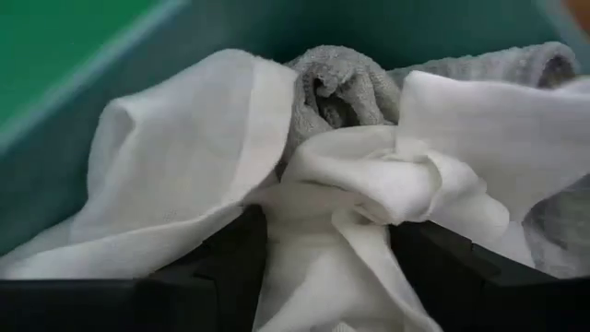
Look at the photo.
Relative to the gripper's fingertips, the light grey terry towel at x=365, y=101 is positioned 0.013 meters right, 0.042 meters up and 0.007 meters forward.
